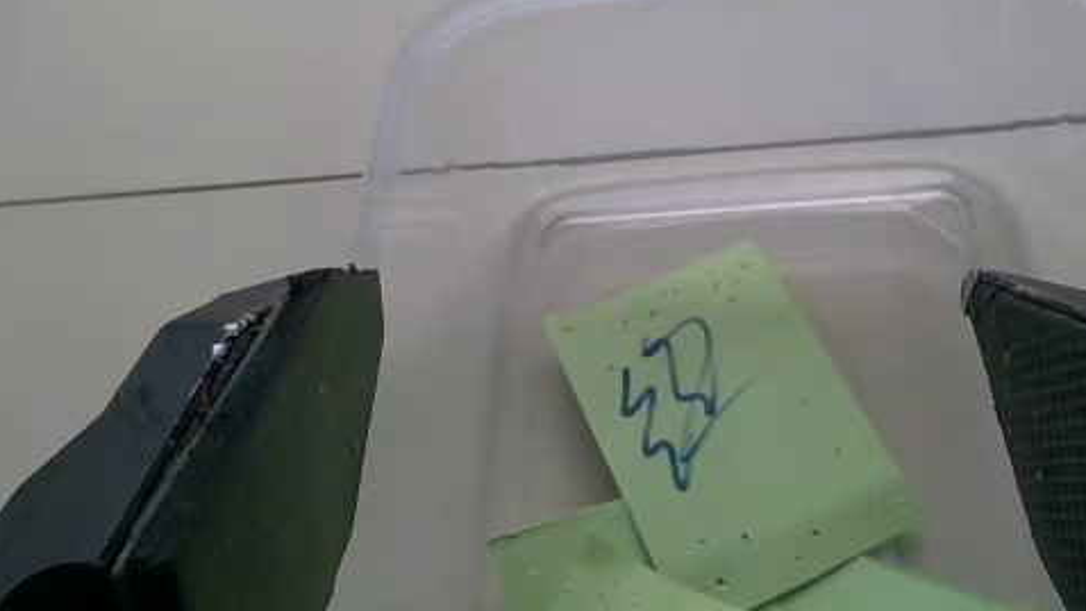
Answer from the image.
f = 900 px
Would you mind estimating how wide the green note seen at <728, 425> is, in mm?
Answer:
49 mm
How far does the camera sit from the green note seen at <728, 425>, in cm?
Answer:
17.7 cm
